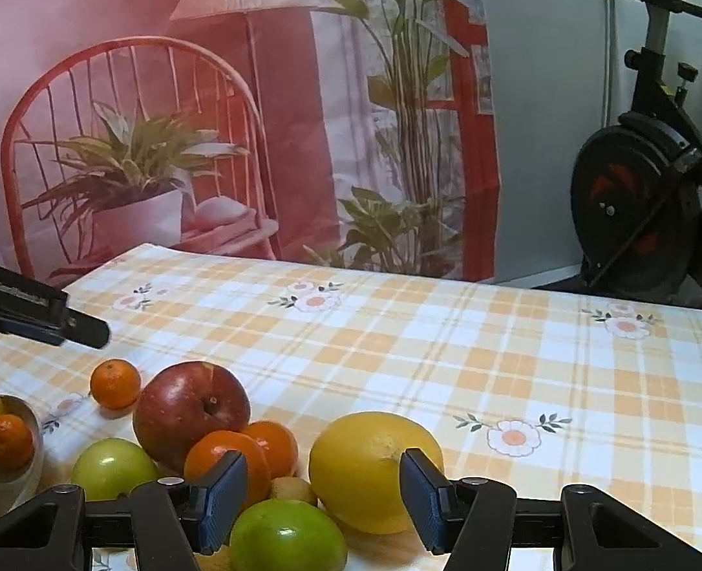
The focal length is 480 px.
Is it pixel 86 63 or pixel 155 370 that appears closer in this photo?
pixel 155 370

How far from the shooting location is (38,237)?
602 mm

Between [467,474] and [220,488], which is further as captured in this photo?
[467,474]

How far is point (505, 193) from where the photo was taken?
4.469ft

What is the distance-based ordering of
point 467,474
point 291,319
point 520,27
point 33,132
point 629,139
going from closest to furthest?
point 467,474 → point 291,319 → point 33,132 → point 629,139 → point 520,27

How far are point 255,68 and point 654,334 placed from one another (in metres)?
0.65

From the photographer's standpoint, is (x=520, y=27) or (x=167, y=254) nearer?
(x=167, y=254)

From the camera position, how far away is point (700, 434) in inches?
8.76

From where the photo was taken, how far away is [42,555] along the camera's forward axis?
54mm

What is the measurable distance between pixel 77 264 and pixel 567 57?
141.6cm

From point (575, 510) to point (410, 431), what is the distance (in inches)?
4.79

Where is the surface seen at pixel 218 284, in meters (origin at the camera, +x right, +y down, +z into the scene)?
(-0.137, -0.003, 0.491)

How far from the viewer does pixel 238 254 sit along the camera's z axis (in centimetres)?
77.5

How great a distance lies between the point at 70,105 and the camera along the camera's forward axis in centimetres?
56.5

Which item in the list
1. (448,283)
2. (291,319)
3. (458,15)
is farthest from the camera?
(458,15)

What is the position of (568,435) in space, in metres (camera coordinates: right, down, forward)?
(0.124, 0.081, 0.243)

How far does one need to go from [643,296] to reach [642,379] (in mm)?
1075

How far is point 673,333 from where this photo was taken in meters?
0.32

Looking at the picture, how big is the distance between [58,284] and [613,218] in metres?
1.30

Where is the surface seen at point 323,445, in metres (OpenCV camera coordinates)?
(-0.012, 0.069, 0.201)

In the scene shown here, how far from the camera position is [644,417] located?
0.804ft

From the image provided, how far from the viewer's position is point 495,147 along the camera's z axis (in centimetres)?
96.3

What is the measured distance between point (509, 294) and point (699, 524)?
0.27m
